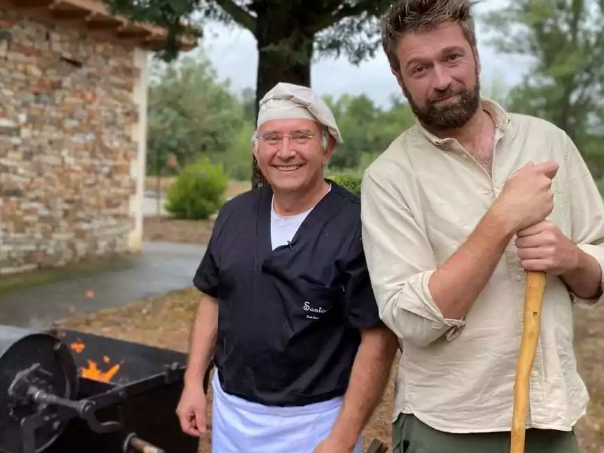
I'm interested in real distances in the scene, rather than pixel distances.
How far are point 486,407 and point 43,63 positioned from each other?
8204 millimetres

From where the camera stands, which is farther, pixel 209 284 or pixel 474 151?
pixel 209 284

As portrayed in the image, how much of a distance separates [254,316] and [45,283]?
6815 mm

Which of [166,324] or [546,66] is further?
[546,66]

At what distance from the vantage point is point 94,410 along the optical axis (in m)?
2.52

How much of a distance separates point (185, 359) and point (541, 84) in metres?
11.1

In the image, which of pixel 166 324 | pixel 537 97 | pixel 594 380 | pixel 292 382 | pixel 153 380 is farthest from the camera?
pixel 537 97

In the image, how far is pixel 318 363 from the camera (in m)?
1.96

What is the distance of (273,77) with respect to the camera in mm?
4754

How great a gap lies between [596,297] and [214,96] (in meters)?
26.9

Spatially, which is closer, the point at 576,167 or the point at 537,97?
the point at 576,167

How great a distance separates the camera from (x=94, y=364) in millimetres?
3470

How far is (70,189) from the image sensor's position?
30.4 feet

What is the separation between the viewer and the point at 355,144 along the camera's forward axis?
8.61 meters

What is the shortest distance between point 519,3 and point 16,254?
30.9ft

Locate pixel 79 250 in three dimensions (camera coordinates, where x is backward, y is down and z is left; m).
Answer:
(-9.56, 0.32, 2.96)

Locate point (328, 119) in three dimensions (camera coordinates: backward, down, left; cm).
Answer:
(-203, -30, -7)

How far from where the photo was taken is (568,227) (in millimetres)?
1721

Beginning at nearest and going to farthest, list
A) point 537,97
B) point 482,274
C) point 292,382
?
point 482,274, point 292,382, point 537,97

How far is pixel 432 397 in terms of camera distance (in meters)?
1.71

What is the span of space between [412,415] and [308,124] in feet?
2.68

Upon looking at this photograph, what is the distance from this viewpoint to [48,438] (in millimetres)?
2556

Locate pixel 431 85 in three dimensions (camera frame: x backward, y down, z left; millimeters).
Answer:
(-1683, -324, -297)
